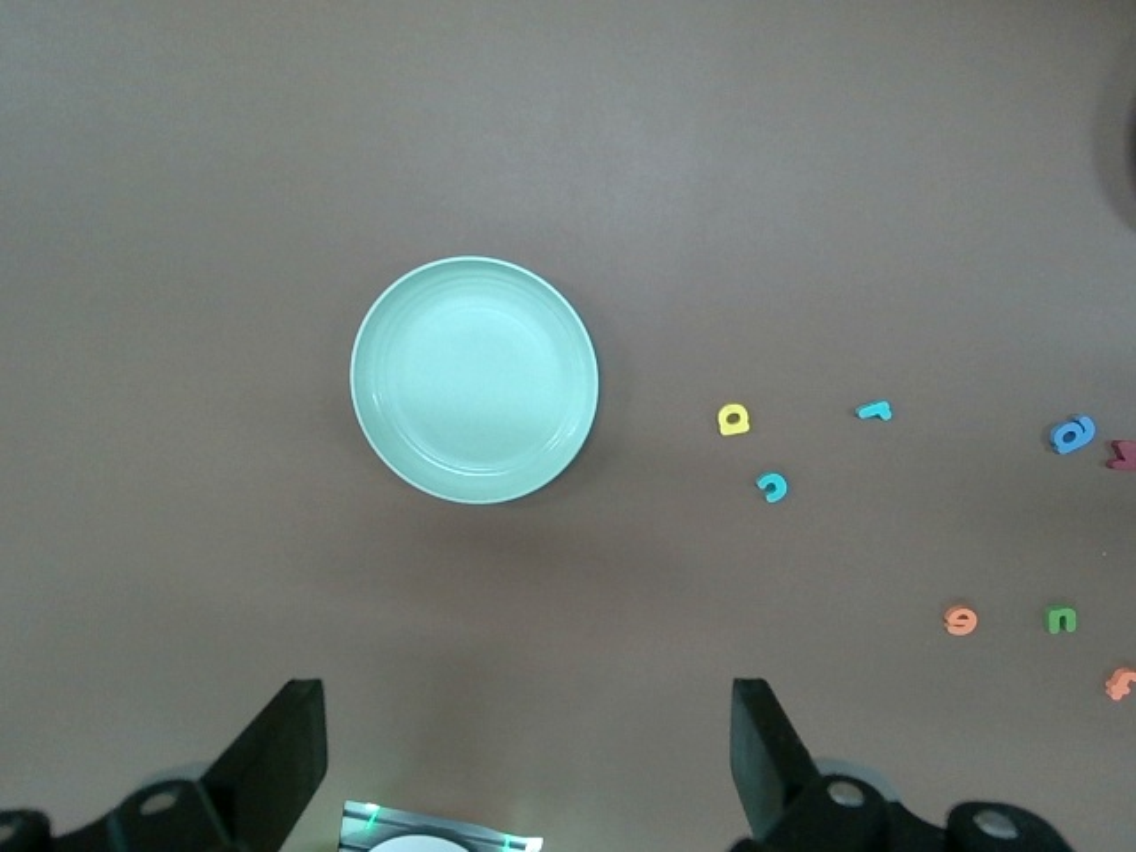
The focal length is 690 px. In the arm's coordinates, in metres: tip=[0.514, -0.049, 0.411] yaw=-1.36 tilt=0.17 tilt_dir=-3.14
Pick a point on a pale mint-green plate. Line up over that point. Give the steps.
Pale mint-green plate: pixel (474, 373)
Where the gripper would land: (577, 386)
Error right in the picture ≈ -0.084 m
Error up in the picture ≈ 0.011 m
Picture right, in the arm's axes = (cos(yaw), sin(yaw)) = (cos(-1.36), sin(-1.36)) = (0.209, -0.978)
Picture up, in the arm's axes = (-sin(yaw), cos(yaw)) = (0.978, 0.209)
Move = error right × picture right + error up × picture up = -0.084 × (0.209, -0.978) + 0.011 × (0.978, 0.209) = (-0.007, 0.084) m
New position = tip + move = (0.514, -0.049) + (-0.007, 0.084) = (0.507, 0.035) m
Distance to move = √((-0.007)² + 0.084²) = 0.084 m
Lined up already (within 0.02 m)? 0.084 ≥ 0.02, so no
